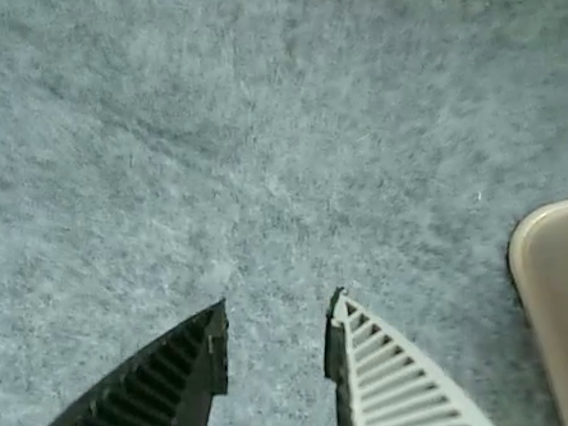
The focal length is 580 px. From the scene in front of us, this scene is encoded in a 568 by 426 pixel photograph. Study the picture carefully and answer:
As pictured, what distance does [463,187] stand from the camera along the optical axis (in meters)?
0.196

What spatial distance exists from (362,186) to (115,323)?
0.093m

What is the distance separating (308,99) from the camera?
19.8 centimetres

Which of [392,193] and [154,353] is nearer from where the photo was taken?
[154,353]

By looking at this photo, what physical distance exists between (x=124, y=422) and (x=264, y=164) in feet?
0.379

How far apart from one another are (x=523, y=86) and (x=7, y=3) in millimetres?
178

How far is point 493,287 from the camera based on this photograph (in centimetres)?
19.2

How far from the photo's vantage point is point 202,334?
12.3 centimetres

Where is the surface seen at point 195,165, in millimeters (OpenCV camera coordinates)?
(-30, -16, 192)

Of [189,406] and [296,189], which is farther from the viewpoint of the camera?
[296,189]

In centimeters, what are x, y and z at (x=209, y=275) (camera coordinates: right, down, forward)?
(-2.4, 2.1, 18.7)

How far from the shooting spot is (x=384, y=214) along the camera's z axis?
193 mm

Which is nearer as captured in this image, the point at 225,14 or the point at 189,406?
the point at 189,406

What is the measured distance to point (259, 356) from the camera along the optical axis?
0.185 metres

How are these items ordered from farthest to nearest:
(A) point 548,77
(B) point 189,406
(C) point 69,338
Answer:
1. (A) point 548,77
2. (C) point 69,338
3. (B) point 189,406

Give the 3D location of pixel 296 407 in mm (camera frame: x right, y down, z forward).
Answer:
(4, 62, 183)

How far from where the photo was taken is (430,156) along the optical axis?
19.7 centimetres

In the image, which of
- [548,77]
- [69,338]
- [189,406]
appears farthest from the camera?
[548,77]

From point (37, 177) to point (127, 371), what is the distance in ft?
0.355

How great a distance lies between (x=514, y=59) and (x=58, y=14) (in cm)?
15.6

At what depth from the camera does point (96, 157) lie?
0.627 feet

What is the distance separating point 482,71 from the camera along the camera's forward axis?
0.663ft

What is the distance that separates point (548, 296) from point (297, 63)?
0.109 m
